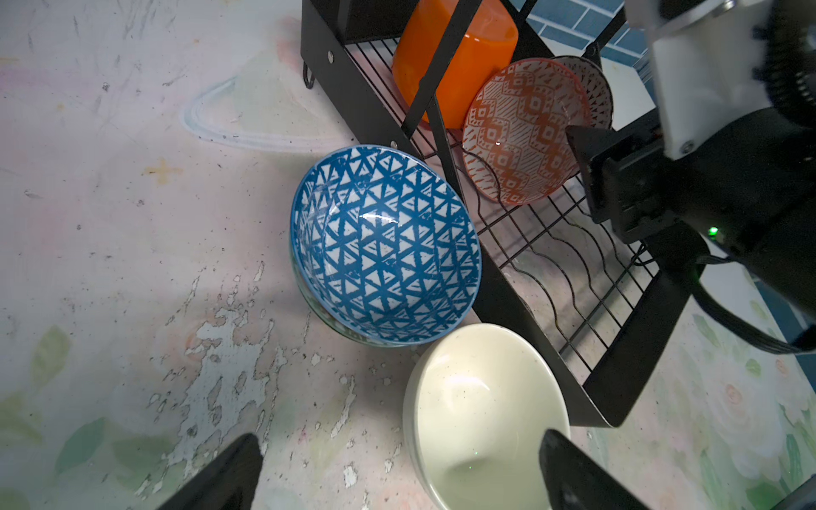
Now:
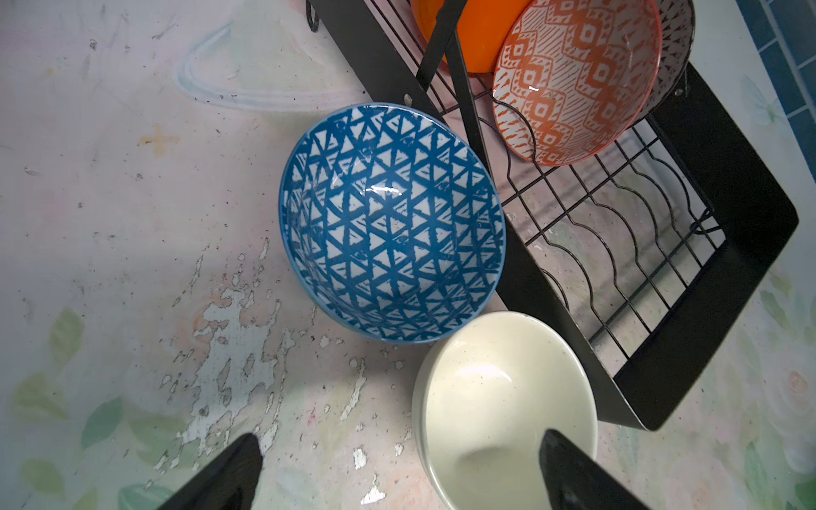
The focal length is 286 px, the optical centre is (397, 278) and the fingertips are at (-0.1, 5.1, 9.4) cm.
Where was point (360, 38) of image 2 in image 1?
[352, 96]
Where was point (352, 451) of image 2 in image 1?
[343, 469]
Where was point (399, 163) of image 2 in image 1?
[388, 196]
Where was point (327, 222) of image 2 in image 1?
[325, 244]
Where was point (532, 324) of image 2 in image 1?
[507, 334]
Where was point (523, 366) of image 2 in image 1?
[501, 379]
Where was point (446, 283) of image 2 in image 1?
[431, 298]
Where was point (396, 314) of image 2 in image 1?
[388, 325]
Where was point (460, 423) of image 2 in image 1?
[447, 436]
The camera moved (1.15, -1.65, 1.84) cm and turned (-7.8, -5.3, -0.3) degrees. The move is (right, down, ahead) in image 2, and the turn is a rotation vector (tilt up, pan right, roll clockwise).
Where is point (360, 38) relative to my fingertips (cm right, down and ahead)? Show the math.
In image 1: (352, 96)
Lens distortion: small
With the camera's turn undone = (352, 96) rotated by (7.8, 5.3, 0.3) degrees = (377, 38)
Parallax in x = 377 - 360 = 17 px
Pixels from centre = 377 - 397 = -20 px
Depth = (focal length * move right - pixels from centre * move ahead) / parallax = (286 * 1.15 - (-20) * 1.84) / 17 = (328.9 - (-36.8)) / 17 = 365.7 / 17 = 21.5 cm
Right of the camera ≈ -2.7 cm
Down from the camera ≈ -16.9 cm
From the fingertips = (right, down, depth) - fingertips = (-2.7, -16.9, 21.5) - (-0.1, 5.1, 9.4) = (-2.6, -22.0, 12.1) cm
Would closing now pinch that exact spot? no
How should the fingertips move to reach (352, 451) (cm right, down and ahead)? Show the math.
In image 1: (343, 469)
Lens distortion: small
With the camera's turn undone = (343, 469) rotated by (7.8, 5.3, 0.3) degrees = (372, 415)
Parallax in y = 415 - 451 = -36 px
Pixels from centre = 415 - 278 = 137 px
Depth = (focal length * move down - pixels from centre * move ahead) / parallax = (286 * (-1.65) - 137 * 1.84) / (-36) = (-471.9 - 252.08) / (-36) = -723.98 / (-36) = 20.1 cm
Right of the camera ≈ -3.1 cm
Down from the camera ≈ 11.3 cm
From the fingertips = (right, down, depth) - fingertips = (-3.1, 11.3, 20.1) - (-0.1, 5.1, 9.4) = (-3.0, 6.2, 10.7) cm
Would closing now pinch that exact spot? no
